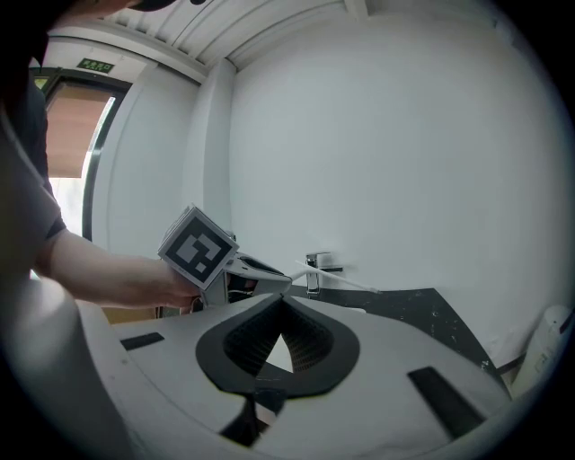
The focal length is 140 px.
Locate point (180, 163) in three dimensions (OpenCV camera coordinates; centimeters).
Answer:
(-85.5, -51.7, 84.9)

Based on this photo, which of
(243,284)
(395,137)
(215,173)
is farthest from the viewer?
(215,173)

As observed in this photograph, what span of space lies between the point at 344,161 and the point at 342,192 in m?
0.14

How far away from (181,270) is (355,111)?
824 millimetres

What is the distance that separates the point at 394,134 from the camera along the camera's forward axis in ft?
1.38

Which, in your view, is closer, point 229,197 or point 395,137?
point 395,137

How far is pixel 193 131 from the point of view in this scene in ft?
2.67

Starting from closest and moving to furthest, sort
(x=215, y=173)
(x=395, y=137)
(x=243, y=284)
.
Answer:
(x=243, y=284), (x=395, y=137), (x=215, y=173)

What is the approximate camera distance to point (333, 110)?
531 millimetres

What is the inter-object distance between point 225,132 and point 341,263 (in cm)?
116.4

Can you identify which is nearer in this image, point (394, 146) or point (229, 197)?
point (394, 146)

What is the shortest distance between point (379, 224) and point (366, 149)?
1.058 feet

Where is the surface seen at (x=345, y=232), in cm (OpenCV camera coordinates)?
(24.3, 1.3, 54.8)

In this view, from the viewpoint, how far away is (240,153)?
32.47 inches

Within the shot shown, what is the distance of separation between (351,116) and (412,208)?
496 mm

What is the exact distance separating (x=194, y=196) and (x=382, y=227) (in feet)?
3.39

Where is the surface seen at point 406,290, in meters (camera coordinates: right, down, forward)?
(0.474, 0.247, 0.413)

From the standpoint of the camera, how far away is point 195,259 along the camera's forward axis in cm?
12.0

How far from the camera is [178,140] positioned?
81.4cm

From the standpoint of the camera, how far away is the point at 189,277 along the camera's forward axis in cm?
11.7

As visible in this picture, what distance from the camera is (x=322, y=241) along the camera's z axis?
1.950 feet

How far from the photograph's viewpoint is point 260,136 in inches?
29.17

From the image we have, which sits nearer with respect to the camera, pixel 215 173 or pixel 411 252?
pixel 411 252
